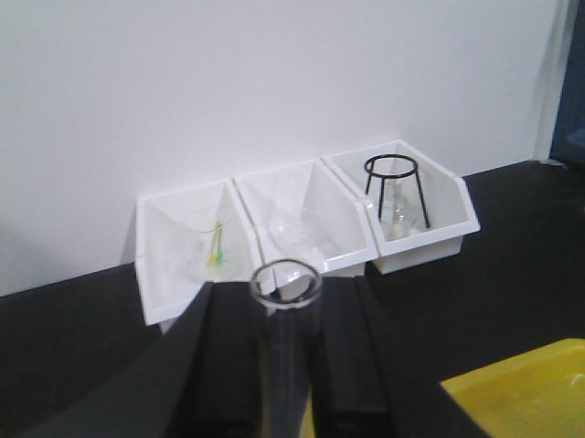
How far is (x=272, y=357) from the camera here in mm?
93

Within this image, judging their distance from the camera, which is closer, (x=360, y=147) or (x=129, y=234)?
(x=129, y=234)

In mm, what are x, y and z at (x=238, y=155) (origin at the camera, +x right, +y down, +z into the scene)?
(-73, -78, 750)

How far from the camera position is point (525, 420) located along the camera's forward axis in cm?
45.1

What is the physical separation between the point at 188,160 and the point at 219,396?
2.206 feet

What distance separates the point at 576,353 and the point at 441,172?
305mm

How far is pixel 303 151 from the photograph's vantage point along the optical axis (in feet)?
2.567

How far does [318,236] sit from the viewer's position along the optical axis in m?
0.766

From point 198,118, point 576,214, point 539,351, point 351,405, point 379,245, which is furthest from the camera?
point 576,214

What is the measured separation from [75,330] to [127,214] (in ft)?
0.628

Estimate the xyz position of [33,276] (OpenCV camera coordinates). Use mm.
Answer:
(-403, 121, 736)

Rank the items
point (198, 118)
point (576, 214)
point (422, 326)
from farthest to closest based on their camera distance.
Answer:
point (576, 214), point (198, 118), point (422, 326)

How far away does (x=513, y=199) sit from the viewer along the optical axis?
81.3 centimetres

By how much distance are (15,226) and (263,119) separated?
41.5 cm

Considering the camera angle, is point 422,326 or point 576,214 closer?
point 422,326

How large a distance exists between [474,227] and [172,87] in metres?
0.485

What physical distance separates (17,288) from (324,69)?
0.610 meters

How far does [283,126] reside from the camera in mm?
749

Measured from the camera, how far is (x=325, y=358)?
0.084 metres

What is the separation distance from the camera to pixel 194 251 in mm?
725

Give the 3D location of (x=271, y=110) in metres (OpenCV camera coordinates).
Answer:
(-0.016, -0.149, 0.731)

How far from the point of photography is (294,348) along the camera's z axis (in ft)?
0.304

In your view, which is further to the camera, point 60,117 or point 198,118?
point 198,118
